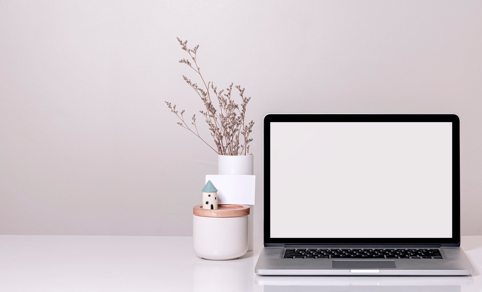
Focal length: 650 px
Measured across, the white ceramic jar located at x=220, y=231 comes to 10.8 cm.
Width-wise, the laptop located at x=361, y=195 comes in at 35.6 cm.
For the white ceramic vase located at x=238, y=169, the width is 6.9 cm.
